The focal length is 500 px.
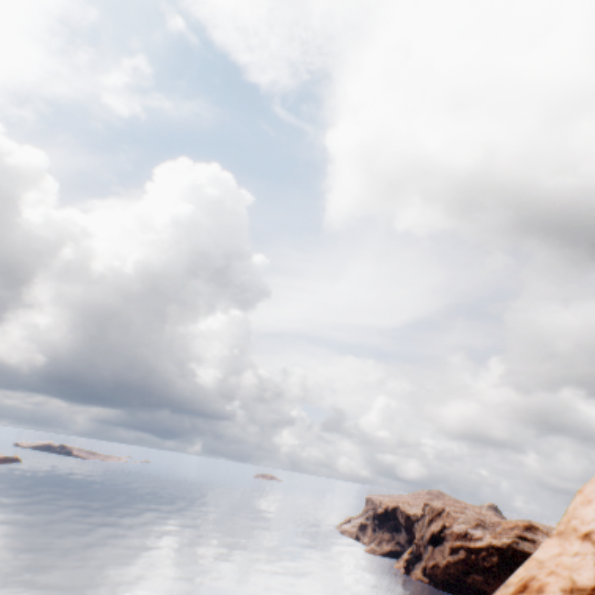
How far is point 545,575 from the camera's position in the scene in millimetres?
42654

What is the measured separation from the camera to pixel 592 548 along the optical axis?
1630 inches

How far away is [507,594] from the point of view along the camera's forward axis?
44014 millimetres

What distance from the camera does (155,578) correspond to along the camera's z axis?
3007 inches

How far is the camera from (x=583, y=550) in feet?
138

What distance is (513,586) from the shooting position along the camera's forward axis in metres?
44.1

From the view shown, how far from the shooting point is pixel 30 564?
74.5m
